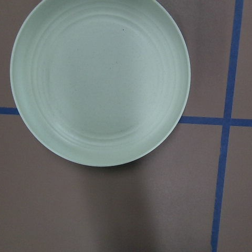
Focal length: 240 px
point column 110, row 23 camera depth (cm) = 31.9
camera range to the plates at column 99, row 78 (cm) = 33.1
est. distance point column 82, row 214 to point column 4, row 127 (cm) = 17.3
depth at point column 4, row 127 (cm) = 36.5
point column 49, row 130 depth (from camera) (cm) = 33.9
